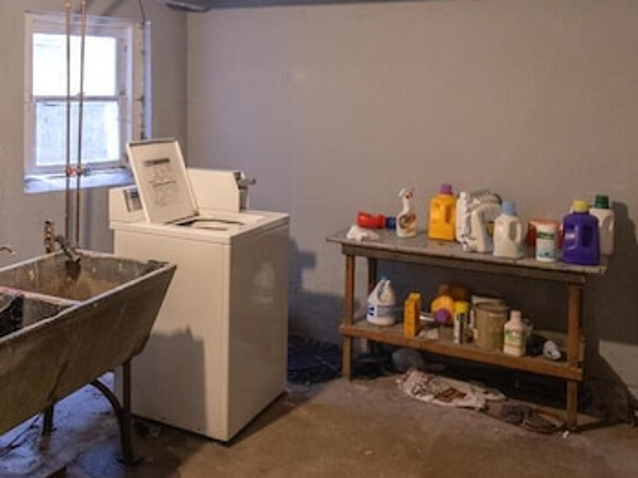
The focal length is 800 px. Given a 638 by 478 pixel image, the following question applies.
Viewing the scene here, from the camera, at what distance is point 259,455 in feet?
10.7

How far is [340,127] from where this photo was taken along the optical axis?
4690mm

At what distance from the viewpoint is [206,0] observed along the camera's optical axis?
4.81 meters

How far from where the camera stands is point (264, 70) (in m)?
4.86

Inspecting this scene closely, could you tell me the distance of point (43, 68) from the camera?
4230mm

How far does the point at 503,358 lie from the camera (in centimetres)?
385

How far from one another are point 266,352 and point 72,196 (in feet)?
4.97

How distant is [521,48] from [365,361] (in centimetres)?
177

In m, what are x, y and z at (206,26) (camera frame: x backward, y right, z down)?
(-5.00, -0.70, -1.30)

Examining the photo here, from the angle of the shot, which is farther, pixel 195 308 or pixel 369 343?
pixel 369 343

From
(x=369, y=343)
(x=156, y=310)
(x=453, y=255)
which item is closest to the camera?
(x=156, y=310)

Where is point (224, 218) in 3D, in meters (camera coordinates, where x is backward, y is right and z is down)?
(-3.67, -0.43, -0.09)

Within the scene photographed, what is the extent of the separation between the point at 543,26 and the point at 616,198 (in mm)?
906

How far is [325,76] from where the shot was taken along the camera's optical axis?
4.70 metres

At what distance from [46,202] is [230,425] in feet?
5.59

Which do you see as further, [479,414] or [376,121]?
[376,121]

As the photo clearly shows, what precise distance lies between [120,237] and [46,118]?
4.07ft

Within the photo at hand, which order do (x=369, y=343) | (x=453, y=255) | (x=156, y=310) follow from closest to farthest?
(x=156, y=310)
(x=453, y=255)
(x=369, y=343)

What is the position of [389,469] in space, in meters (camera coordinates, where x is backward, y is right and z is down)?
(-3.22, 0.28, 0.93)

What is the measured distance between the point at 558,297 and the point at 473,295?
40 centimetres

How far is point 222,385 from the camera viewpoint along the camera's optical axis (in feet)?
10.7

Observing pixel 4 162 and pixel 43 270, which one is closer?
pixel 43 270

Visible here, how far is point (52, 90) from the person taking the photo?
4276 mm
